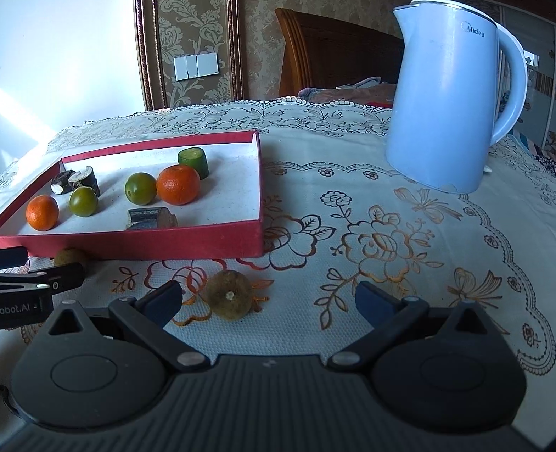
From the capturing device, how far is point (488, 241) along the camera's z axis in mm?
193

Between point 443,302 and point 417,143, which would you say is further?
point 417,143

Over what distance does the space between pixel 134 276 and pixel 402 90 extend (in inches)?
13.62

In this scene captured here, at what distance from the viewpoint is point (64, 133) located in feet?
1.83

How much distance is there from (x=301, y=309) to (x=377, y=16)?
202.2cm

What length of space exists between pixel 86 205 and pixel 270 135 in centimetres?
27.6

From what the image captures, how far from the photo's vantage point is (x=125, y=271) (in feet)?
0.58

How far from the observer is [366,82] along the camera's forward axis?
1.27 meters

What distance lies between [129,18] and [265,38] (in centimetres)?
61.5

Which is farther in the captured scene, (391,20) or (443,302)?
(391,20)

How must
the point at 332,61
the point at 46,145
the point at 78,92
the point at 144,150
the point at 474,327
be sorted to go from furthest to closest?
the point at 332,61
the point at 78,92
the point at 46,145
the point at 144,150
the point at 474,327

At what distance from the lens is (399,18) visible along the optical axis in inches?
8.50

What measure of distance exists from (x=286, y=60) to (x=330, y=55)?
255mm

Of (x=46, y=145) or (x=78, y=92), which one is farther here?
(x=78, y=92)

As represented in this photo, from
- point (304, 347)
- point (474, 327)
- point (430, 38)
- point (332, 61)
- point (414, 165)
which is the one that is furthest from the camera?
point (332, 61)

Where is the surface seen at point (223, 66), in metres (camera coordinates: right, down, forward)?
(-0.208, -0.622, 0.879)

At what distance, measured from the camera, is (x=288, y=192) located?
0.26 m

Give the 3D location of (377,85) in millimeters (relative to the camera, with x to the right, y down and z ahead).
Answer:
(553, -761, 1226)

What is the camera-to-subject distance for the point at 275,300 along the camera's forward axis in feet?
0.53

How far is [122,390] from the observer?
40 millimetres

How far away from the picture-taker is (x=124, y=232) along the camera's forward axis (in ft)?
0.53

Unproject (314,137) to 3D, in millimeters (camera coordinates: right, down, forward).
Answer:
(56, -132, 381)

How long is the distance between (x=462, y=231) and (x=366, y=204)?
0.10m
